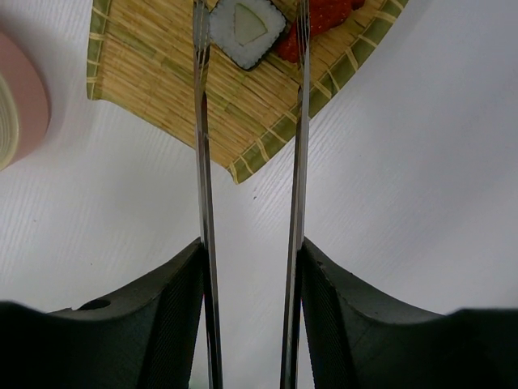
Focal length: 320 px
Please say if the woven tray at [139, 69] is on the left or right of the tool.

Left

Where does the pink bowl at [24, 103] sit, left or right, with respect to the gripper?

Left

